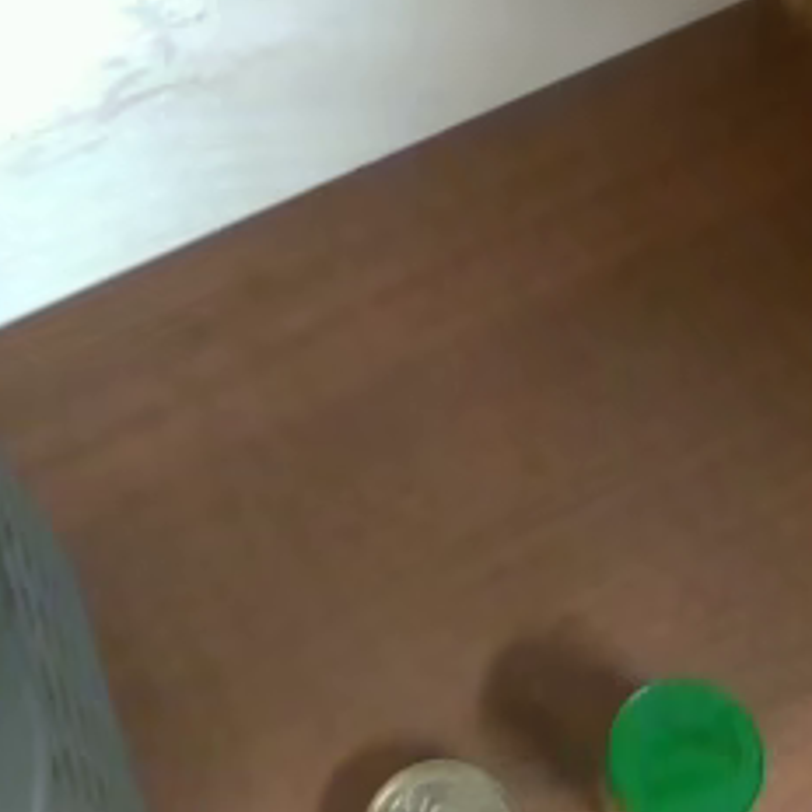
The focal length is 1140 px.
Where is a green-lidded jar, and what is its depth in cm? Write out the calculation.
Location: (680, 736)
Edge pixels: (607, 764), (764, 764)
Apparent size = 764 - 607 = 157 px
True size: about 6.5 cm
Depth = focal length * true size / apparent size = 1140 * 6.5 / 157 = 47.2 cm
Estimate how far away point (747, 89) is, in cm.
77.3
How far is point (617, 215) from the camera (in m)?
0.727
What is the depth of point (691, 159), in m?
0.746
